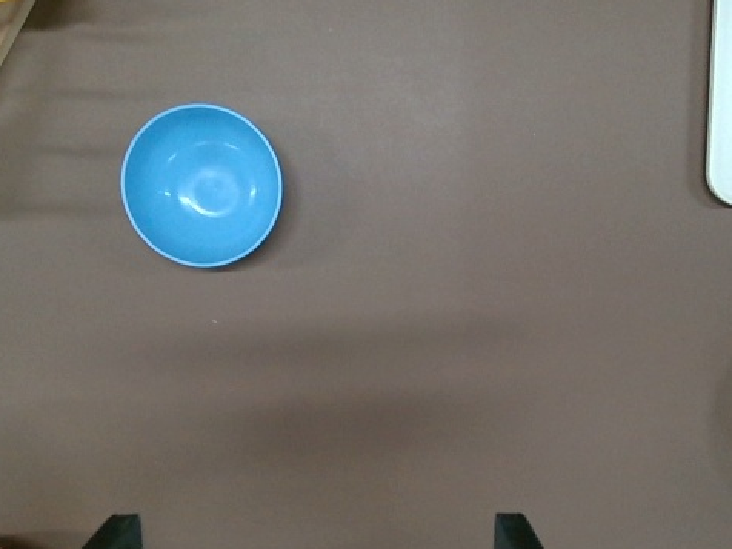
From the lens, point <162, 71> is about 53.3 cm away.
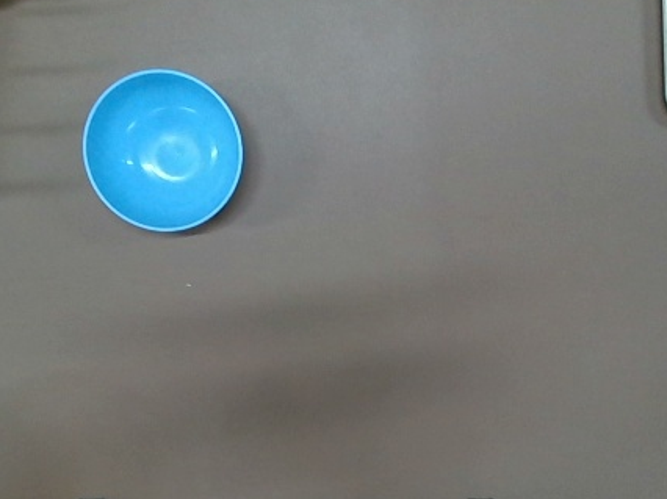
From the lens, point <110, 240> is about 57.1 cm away.
